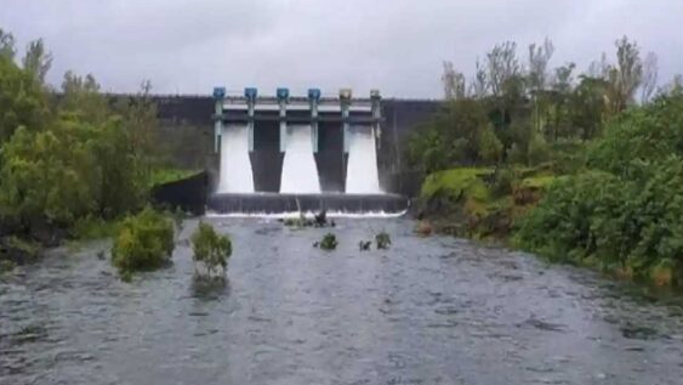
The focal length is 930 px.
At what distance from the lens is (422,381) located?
2235cm

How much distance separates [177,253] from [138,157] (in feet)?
95.0

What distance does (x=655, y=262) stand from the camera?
40.2m

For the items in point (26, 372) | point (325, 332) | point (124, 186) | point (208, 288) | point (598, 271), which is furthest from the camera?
point (124, 186)

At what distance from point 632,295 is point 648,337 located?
8002 mm

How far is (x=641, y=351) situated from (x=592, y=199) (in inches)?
829

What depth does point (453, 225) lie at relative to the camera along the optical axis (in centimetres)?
6756

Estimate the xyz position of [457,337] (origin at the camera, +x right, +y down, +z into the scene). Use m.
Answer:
(3.43, 4.25, 27.69)

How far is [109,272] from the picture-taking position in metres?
40.0

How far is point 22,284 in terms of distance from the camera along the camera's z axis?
3621 cm

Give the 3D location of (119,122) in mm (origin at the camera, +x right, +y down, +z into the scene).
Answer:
(-15593, -4939, 65070)

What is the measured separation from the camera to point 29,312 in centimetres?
3023

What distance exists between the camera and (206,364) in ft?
77.2

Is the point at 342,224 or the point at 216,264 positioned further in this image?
the point at 342,224

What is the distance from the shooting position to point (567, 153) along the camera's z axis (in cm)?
7883

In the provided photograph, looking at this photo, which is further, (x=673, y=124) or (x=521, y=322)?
(x=673, y=124)

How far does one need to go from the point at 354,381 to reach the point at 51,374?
23.9 ft

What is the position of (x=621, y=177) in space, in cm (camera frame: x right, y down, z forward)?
(1409, -74, 4734)

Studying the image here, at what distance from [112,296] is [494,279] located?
1612cm

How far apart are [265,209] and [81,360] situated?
5580 cm

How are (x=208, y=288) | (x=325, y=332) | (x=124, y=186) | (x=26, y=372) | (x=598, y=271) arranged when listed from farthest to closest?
(x=124, y=186) → (x=598, y=271) → (x=208, y=288) → (x=325, y=332) → (x=26, y=372)

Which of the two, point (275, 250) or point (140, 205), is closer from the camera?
point (275, 250)

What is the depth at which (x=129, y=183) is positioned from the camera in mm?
63090
